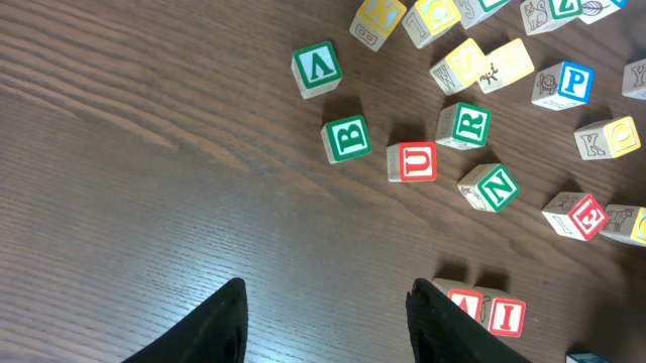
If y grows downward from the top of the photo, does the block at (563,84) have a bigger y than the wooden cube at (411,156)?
No
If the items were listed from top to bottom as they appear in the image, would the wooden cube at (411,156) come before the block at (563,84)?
No
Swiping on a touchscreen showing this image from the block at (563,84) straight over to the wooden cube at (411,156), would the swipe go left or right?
Left
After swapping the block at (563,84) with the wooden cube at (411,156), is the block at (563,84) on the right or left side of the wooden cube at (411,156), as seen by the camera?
Left
